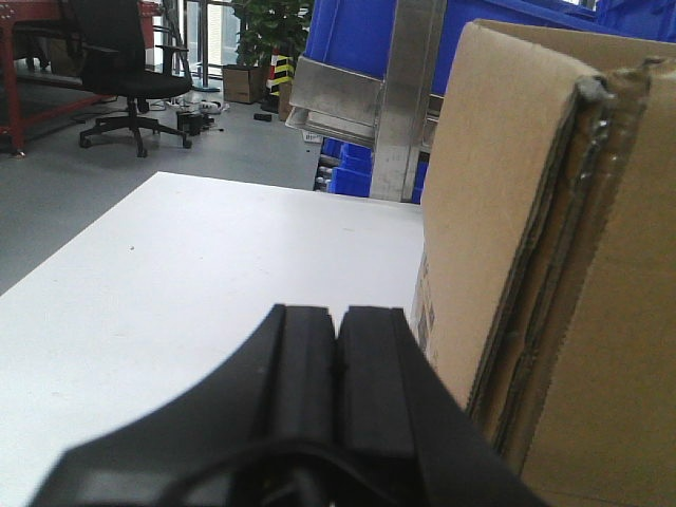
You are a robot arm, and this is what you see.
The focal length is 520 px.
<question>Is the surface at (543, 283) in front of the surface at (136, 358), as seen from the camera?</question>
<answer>Yes</answer>
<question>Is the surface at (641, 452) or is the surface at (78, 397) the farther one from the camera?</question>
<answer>The surface at (78, 397)</answer>
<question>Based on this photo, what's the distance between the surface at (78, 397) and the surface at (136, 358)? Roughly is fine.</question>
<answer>Around 5 cm</answer>
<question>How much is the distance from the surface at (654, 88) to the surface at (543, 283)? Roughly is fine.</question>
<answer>Around 6 cm</answer>
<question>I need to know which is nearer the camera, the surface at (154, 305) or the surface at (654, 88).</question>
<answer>The surface at (654, 88)</answer>
